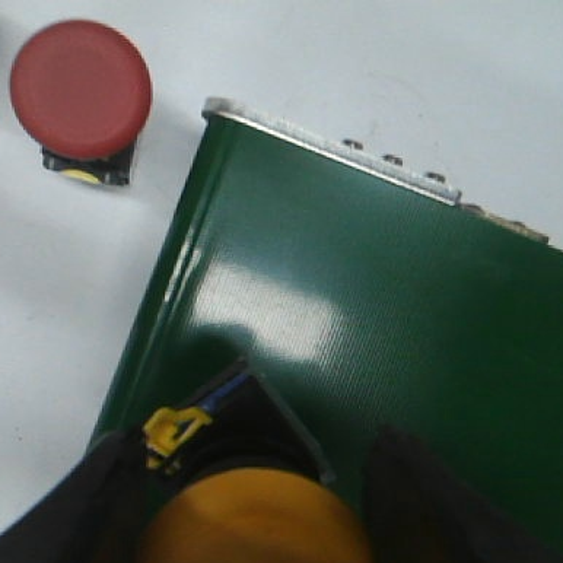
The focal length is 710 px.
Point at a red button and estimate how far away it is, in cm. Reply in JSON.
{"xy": [79, 76], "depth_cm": 19.8}
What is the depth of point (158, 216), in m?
0.27
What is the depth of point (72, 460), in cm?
27.6
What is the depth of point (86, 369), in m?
0.27
